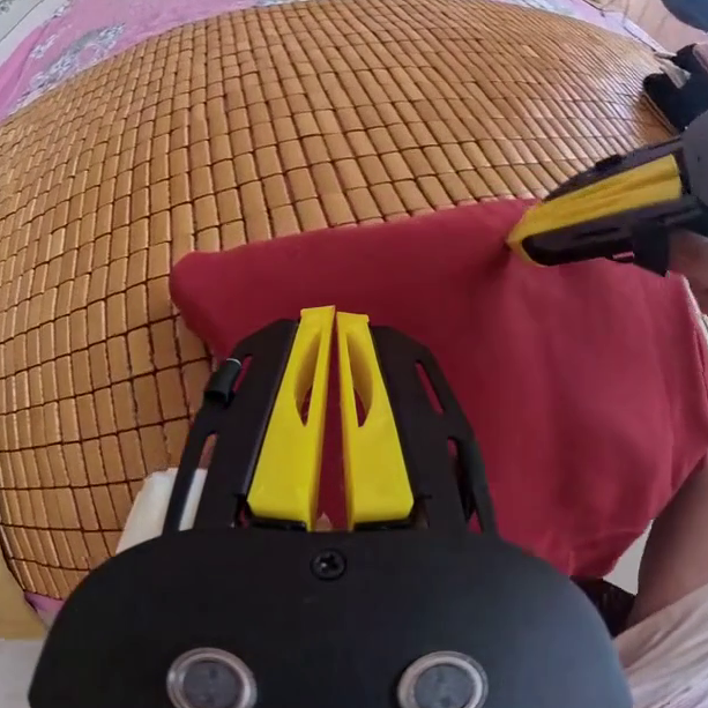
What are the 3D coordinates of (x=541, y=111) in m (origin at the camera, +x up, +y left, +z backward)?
(0.309, -0.255, -0.309)

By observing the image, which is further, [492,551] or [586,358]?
[586,358]

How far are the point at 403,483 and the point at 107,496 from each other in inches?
10.32

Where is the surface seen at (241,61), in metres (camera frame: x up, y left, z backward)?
(0.384, 0.149, -0.302)

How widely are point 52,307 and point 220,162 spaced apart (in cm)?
22.3

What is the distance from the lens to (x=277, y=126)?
273mm

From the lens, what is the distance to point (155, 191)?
0.26 meters

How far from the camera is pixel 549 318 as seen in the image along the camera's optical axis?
0.21 metres

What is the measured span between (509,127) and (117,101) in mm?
536

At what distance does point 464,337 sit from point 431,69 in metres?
0.38

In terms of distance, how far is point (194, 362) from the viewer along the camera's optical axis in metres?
0.23

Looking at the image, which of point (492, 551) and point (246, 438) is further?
point (246, 438)

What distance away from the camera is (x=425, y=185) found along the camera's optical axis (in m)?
0.27

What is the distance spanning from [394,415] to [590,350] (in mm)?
204

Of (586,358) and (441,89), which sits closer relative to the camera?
(586,358)

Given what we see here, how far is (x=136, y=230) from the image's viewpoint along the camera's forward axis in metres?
0.25

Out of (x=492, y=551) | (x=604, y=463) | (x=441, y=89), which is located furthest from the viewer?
(x=441, y=89)

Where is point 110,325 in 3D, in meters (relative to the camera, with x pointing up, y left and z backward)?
(0.018, 0.204, -0.226)

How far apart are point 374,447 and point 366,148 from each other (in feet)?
0.97

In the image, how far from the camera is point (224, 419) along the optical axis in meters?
0.08

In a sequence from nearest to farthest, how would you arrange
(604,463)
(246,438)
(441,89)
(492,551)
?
(492,551), (246,438), (604,463), (441,89)

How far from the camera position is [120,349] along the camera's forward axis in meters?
0.22

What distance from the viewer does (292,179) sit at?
0.26 metres
